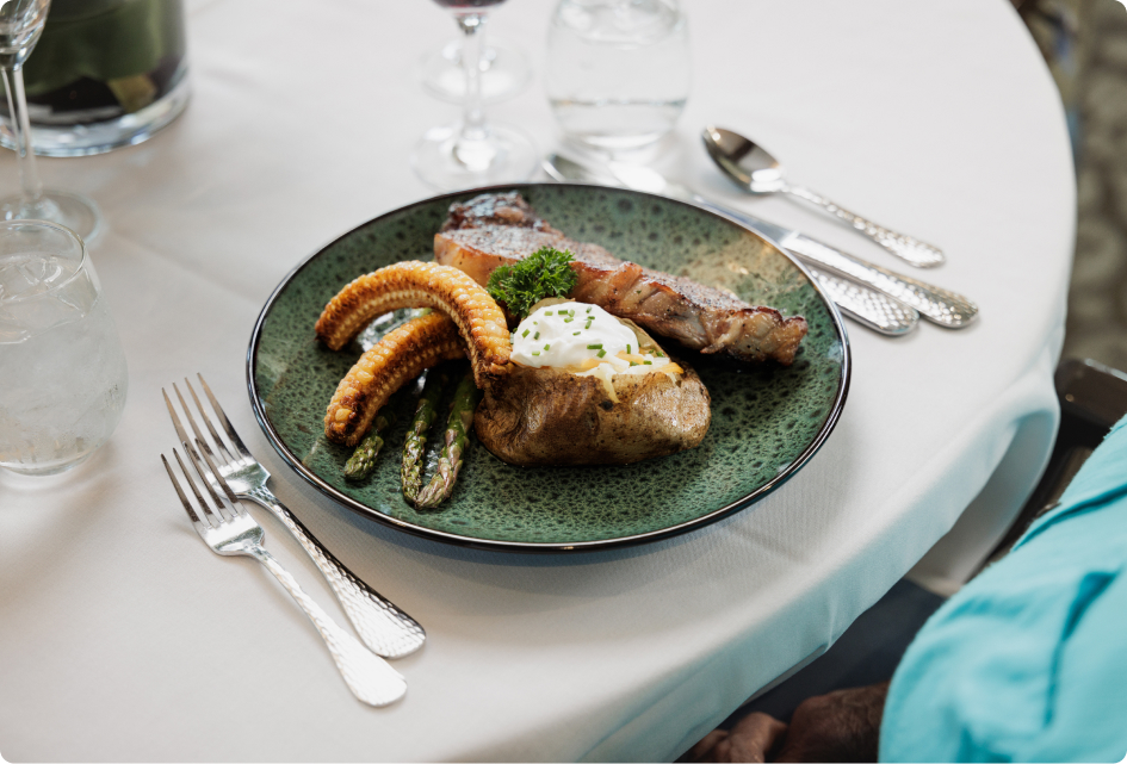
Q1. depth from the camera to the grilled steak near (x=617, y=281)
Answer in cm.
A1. 57.9

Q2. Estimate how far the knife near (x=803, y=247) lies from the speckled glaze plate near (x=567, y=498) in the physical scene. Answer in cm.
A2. 21.4

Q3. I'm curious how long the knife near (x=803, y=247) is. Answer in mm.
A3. 226

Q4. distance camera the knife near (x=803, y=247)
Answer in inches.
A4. 26.2

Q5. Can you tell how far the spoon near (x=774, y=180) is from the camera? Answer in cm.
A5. 71.3

